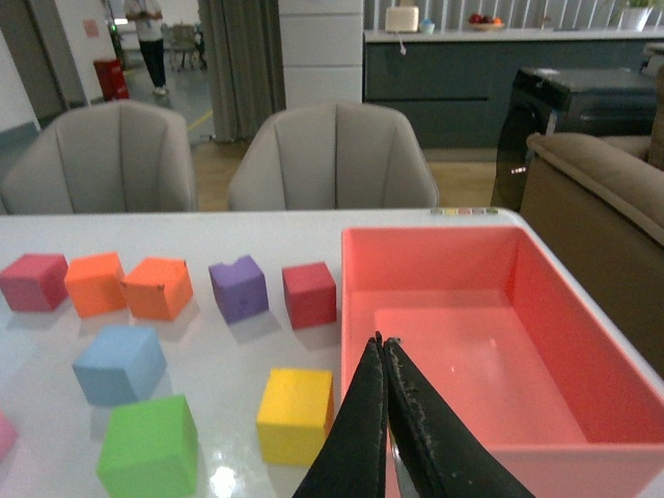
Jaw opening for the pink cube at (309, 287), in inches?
2.5 inches
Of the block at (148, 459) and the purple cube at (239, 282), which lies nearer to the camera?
the block
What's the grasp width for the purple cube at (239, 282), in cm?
6.9 centimetres
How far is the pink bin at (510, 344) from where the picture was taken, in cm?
51.0 centimetres
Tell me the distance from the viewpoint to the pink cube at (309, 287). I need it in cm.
51.7 centimetres
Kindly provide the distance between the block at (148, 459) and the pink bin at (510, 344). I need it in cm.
41.4 centimetres
